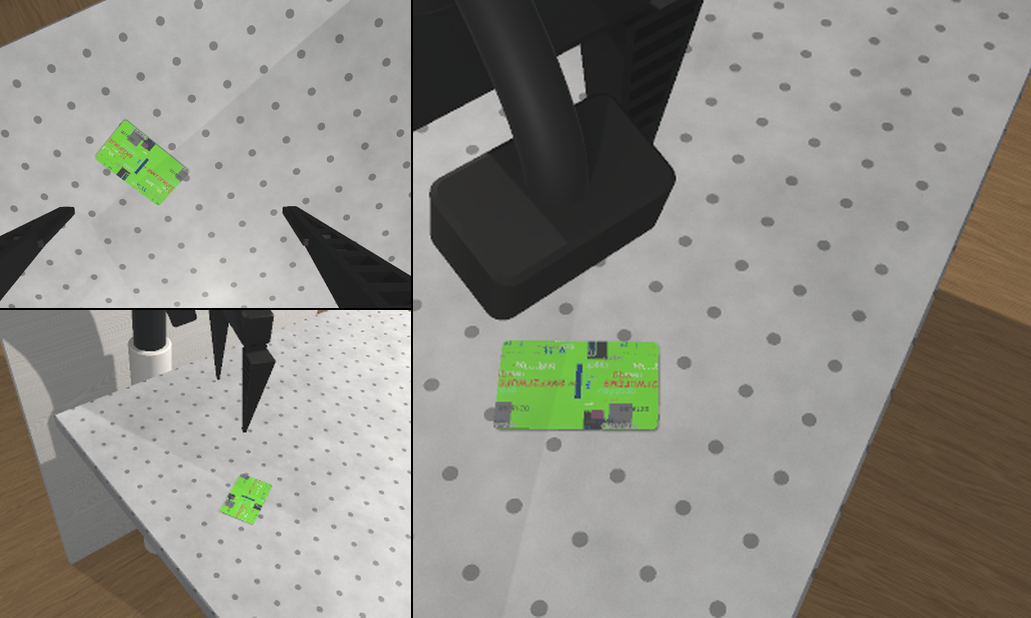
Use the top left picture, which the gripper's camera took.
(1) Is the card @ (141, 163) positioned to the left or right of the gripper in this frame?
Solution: Left, no doubt.
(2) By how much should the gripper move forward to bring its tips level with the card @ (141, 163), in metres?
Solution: Something like 0.147 m.
